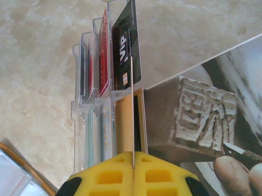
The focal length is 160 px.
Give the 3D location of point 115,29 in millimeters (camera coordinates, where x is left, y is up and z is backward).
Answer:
(18, 78, -178)

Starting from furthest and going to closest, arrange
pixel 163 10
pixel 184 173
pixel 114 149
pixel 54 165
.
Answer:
1. pixel 163 10
2. pixel 54 165
3. pixel 114 149
4. pixel 184 173

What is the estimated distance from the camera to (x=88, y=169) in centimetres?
7.0

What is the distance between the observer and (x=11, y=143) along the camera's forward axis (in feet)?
0.835

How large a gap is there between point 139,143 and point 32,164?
0.208m

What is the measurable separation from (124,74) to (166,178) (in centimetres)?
10.5

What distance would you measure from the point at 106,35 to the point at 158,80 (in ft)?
0.348

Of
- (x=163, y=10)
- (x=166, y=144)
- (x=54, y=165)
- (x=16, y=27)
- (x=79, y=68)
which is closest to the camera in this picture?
(x=166, y=144)

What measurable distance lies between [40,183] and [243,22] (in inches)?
15.00

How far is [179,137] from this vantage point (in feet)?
0.594

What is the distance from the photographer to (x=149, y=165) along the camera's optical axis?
0.239 ft

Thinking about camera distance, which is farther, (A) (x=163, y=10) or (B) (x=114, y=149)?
(A) (x=163, y=10)

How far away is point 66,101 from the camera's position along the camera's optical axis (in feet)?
0.840

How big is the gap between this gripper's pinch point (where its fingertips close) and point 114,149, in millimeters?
51

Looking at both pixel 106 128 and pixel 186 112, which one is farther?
pixel 186 112

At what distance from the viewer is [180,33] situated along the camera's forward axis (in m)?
0.251

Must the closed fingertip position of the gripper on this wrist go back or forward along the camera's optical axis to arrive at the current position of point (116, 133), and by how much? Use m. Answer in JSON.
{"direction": "forward", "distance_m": 0.053}

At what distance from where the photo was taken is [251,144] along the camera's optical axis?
0.168m

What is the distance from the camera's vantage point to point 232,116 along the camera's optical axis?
6.97 inches

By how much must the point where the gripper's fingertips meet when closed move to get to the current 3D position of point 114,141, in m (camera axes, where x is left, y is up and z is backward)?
(0.015, -0.001, -0.050)

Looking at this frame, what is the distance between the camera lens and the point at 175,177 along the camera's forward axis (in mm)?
63

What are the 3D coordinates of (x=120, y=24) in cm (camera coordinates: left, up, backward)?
(1.1, 7.8, -16.7)

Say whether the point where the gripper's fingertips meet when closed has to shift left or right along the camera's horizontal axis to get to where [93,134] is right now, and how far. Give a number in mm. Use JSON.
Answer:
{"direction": "left", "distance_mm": 39}

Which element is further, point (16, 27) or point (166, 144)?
point (16, 27)

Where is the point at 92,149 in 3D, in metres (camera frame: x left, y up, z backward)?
(0.041, -0.053, -0.170)

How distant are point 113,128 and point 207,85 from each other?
123 millimetres

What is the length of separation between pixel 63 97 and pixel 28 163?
11.4 centimetres
